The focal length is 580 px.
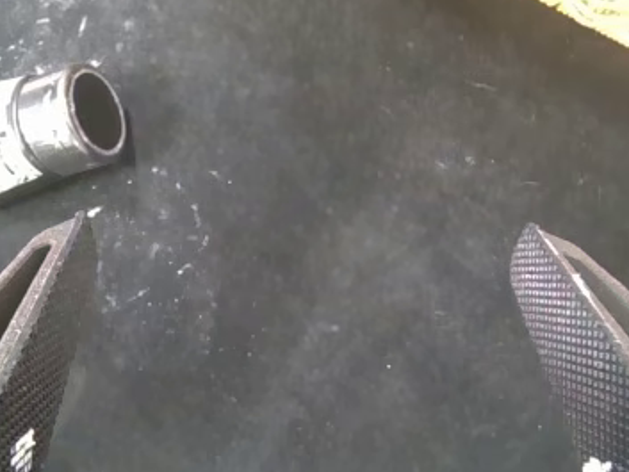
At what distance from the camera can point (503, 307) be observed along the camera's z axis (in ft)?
0.876

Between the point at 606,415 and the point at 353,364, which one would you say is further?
the point at 353,364

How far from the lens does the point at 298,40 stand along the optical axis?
28.3 cm

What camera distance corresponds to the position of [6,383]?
84mm

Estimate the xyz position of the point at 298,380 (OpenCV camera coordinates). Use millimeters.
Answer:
(-8, 70, 276)

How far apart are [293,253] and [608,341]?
193 millimetres

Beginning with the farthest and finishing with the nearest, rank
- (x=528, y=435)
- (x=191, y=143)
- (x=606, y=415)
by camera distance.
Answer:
(x=191, y=143) → (x=528, y=435) → (x=606, y=415)

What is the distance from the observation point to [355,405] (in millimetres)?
273

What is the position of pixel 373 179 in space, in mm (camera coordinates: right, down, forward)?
(27, -26, 276)

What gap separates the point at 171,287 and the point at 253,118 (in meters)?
0.093

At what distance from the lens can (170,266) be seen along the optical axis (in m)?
0.286

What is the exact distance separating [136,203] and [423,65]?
0.153 metres

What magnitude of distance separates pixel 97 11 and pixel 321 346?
0.205m

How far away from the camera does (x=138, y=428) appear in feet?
0.929

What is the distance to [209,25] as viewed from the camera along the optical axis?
0.945 ft

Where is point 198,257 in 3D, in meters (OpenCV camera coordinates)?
(-0.058, 0.011, 0.284)

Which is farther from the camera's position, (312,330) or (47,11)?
(47,11)

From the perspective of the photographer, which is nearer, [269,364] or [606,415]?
[606,415]

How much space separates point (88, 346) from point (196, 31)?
16.9cm

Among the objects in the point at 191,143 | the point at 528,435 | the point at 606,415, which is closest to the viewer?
the point at 606,415

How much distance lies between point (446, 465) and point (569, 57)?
191 millimetres

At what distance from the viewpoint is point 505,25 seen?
0.272 m

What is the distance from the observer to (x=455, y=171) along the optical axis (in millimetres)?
272
